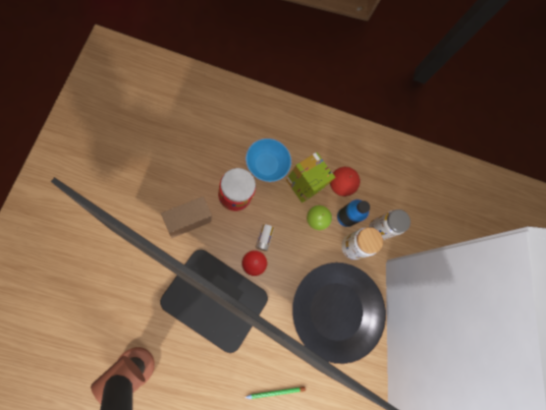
Operator: how far away is the box located at (309,177) from the jar located at (362,243)
Robot: About 0.20 m.
Operator: What's the camera's distance to the box located at (309,177)?
Robot: About 0.91 m.
Operator: Tell me how far into the scene pixel (275,167) sits, measured from the camera.
Robot: About 1.02 m.
